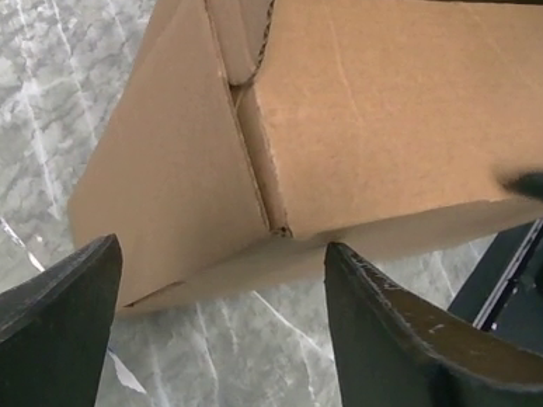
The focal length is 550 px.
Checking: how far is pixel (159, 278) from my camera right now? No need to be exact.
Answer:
Looking through the camera, pixel (159, 278) is about 17 cm away.
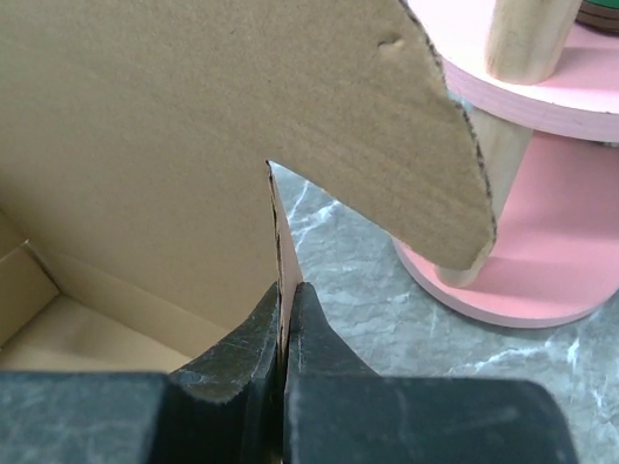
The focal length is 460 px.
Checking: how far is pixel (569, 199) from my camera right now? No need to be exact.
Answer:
Looking through the camera, pixel (569, 199) is about 36 cm away.
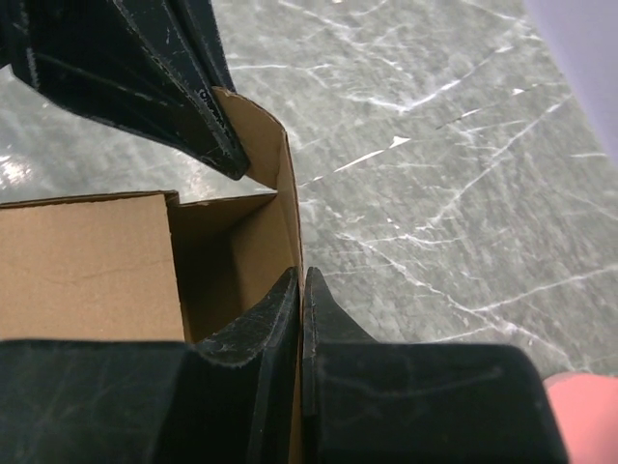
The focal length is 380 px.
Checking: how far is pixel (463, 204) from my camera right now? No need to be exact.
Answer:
Looking through the camera, pixel (463, 204) is about 42 cm away.
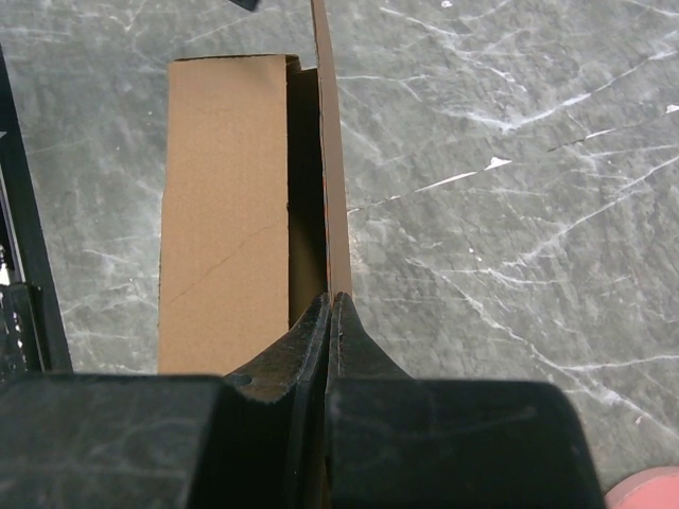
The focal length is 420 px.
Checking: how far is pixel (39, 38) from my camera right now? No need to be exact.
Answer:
Looking through the camera, pixel (39, 38) is about 40 cm away.
